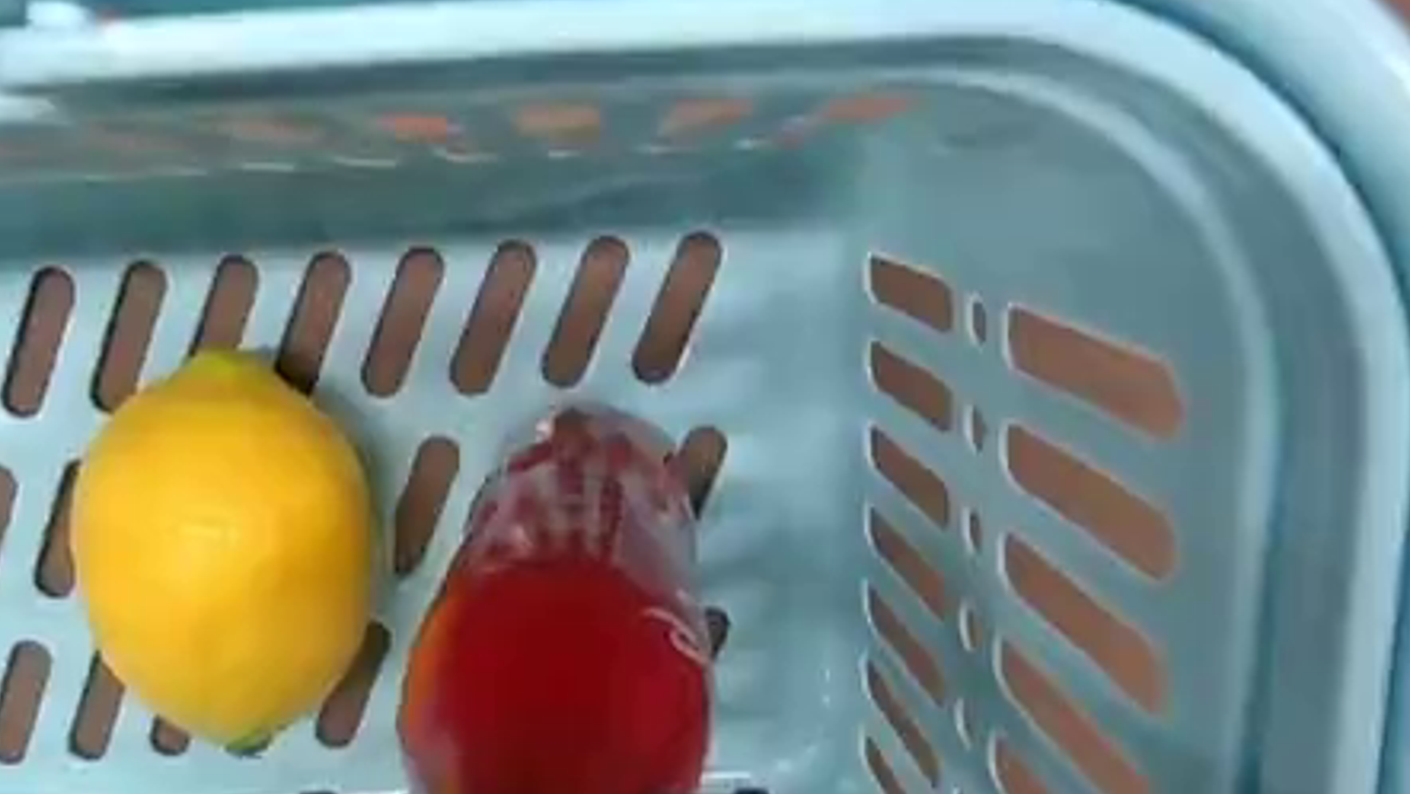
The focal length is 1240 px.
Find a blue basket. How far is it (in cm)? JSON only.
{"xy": [1366, 323], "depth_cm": 12.0}
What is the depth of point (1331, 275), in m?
0.12
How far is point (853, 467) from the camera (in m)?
0.30
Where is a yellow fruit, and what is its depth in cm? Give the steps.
Location: (228, 546)
Edge pixels: (105, 429), (347, 670)
Apparent size = sqrt((347 - 105)**2 + (670 - 429)**2) = 342 px
True size ~ 7.3 cm
Distance from the camera = focal length * true size / apparent size = 1240 * 7.3 / 342 = 26.5 cm
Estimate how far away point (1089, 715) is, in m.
0.19
